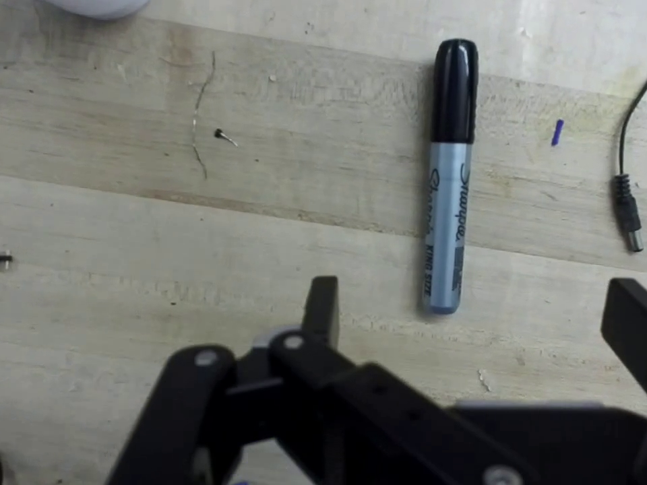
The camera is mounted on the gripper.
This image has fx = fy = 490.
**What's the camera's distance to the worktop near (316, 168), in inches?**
The depth is 10.5 in.

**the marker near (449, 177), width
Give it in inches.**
Close to 0.8 in.

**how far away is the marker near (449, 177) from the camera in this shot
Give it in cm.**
I'd say 24.6 cm.

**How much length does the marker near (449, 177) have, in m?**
It measures roughly 0.138 m.

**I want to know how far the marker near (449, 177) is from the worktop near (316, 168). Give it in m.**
Looks like 0.073 m.

